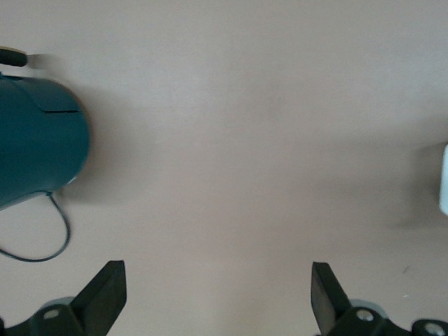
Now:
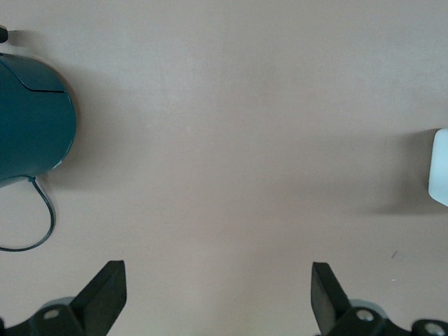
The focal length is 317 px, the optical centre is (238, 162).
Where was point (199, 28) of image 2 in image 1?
[205, 46]
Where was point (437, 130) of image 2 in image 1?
[447, 143]
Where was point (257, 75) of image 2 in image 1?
[262, 91]
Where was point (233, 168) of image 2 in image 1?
[240, 183]
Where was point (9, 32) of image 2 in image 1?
[28, 56]
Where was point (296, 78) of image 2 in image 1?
[301, 93]
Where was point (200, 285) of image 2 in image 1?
[209, 297]
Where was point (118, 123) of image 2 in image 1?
[129, 140]
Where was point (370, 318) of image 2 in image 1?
on the gripper
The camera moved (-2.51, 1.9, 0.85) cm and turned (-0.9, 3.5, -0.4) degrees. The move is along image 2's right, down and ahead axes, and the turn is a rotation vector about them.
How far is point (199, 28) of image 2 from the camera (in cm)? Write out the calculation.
Same point in image 1: (205, 46)
Lens distortion: small
Without the rotation = (205, 46) rotated by (0.9, -3.5, 0.4) degrees = (186, 39)
Parallax in x = 186 − 199 = -13 px
Pixels from centre = 186 − 238 = -52 px
Depth = (focal length × move right − pixels from centre × move ahead) / parallax = (317 × (-2.51) − (-52) × 0.85) / (-13) = (-795.67 − (-44.2)) / (-13) = -751.47 / (-13) = 57.8 cm
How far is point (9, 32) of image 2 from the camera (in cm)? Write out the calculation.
Same point in image 1: (28, 56)
Lens distortion: small
Without the rotation = (28, 56) rotated by (0.9, -3.5, 0.4) degrees = (-2, 44)
Parallax in y = 44 − 32 = 12 px
Pixels from centre = 44 − 162 = -118 px
Depth = (focal length × move down − pixels from centre × move ahead) / parallax = (317 × 1.9 − (-118) × 0.85) / 12 = (602.3 − (-100.3)) / 12 = 702.6 / 12 = 58.6 cm
